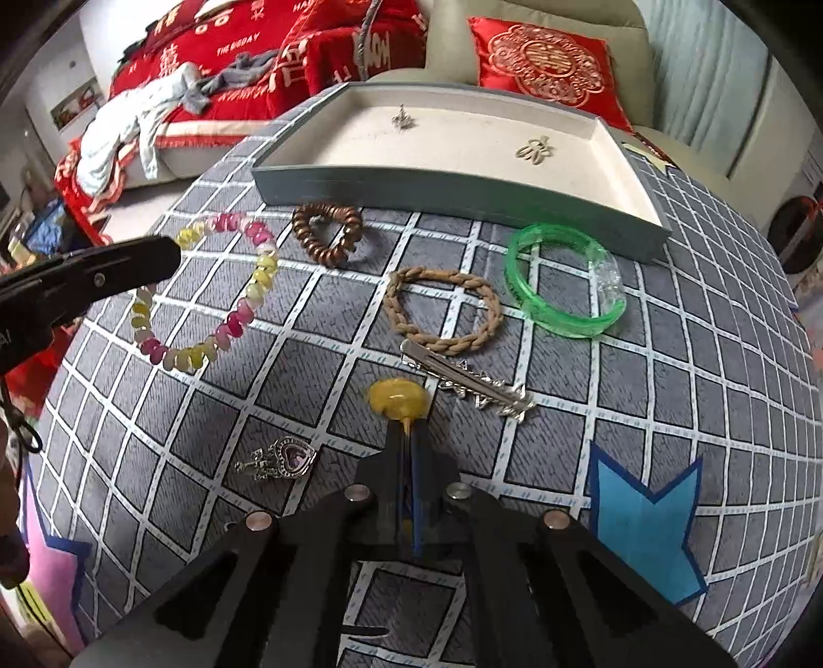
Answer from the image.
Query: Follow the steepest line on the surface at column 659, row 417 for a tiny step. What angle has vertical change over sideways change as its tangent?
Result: 0 deg.
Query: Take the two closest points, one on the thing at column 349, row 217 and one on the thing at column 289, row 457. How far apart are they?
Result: 9.1 cm.
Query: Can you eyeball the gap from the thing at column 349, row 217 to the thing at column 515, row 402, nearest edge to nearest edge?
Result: 5.5 cm.
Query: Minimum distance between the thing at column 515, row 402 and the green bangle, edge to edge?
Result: 3.1 cm.
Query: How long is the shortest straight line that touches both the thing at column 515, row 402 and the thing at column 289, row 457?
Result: 5.6 cm.
